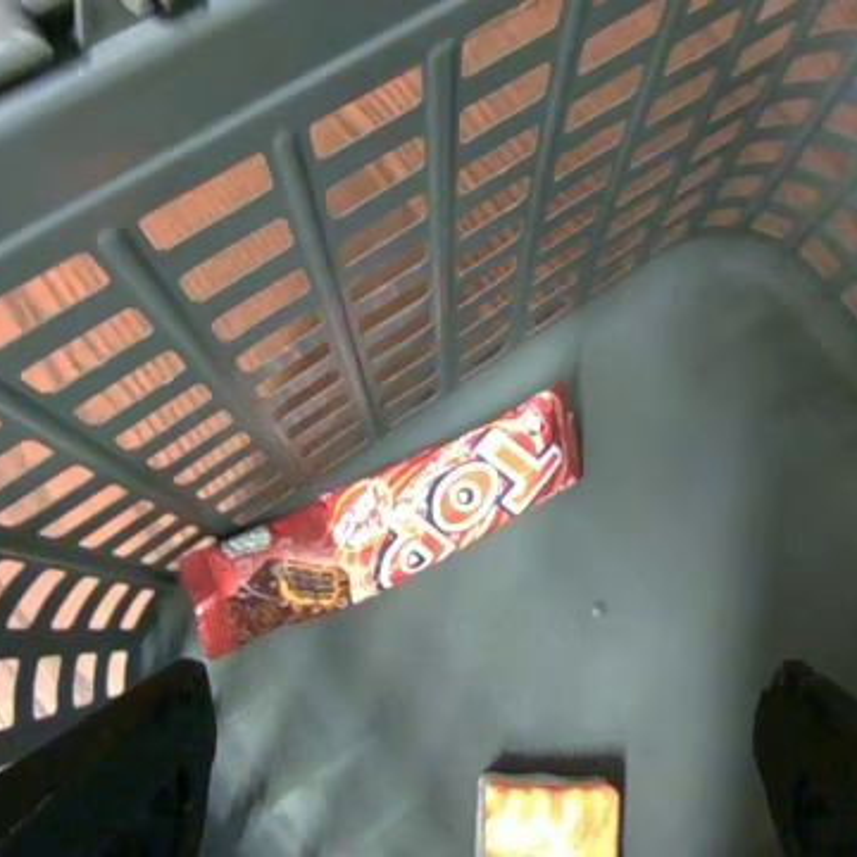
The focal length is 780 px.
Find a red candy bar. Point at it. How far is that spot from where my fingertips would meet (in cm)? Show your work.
Where the fingertips would meet: pixel (474, 703), depth ≈ 9.5 cm
Red candy bar: pixel (343, 548), depth ≈ 32.3 cm
Ahead = object depth - fingertip depth = 32.3 - 9.5 = 22.8 cm
Right of the fingertips ≈ -5.7 cm
Down from the fingertips ≈ 1.6 cm
Total distance = √(ahead² + right² + down²) = √(22.8² + (-5.7)² + 1.6²) = 23.6 cm
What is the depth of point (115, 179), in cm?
12.6
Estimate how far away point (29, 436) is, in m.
0.17
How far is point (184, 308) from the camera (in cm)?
16.8
